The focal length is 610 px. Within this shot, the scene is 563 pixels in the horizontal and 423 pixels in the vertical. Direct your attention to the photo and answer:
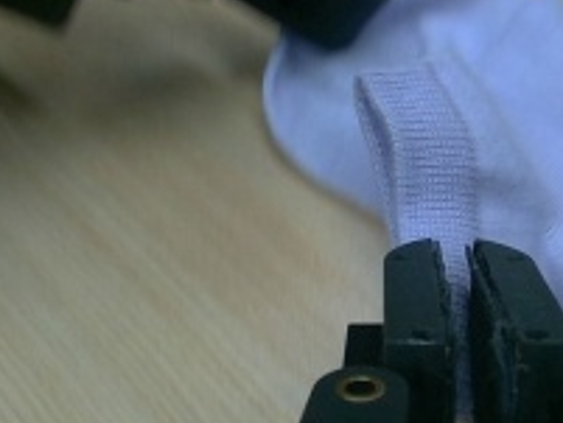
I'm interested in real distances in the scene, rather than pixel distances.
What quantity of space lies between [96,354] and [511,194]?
9.8 centimetres

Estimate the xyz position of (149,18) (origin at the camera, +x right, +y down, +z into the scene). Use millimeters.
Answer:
(-40, -61, 207)

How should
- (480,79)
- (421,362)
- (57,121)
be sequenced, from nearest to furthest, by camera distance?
(421,362) < (480,79) < (57,121)

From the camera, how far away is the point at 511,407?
6.6cm

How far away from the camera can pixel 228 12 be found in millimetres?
200

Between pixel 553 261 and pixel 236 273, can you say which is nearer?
pixel 553 261

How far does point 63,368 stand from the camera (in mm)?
145

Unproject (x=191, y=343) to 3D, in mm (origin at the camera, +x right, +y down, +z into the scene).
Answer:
(-19, 30, 141)

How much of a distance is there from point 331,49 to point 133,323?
0.295 feet

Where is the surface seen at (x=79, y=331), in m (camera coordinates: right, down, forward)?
(-0.045, 0.028, 0.150)

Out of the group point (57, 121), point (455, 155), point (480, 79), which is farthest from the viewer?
point (57, 121)

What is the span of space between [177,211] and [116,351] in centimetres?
3.8

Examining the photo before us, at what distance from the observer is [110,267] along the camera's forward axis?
0.158 m

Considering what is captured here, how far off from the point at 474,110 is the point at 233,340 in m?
0.072

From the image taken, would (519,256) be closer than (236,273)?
Yes

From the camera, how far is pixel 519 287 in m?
0.078

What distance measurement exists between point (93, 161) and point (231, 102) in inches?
1.57

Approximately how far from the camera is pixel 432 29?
170mm

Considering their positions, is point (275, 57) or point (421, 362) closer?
point (421, 362)

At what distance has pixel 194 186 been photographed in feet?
0.542

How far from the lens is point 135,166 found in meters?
0.173

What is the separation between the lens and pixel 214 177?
0.542 ft

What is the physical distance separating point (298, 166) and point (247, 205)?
16mm
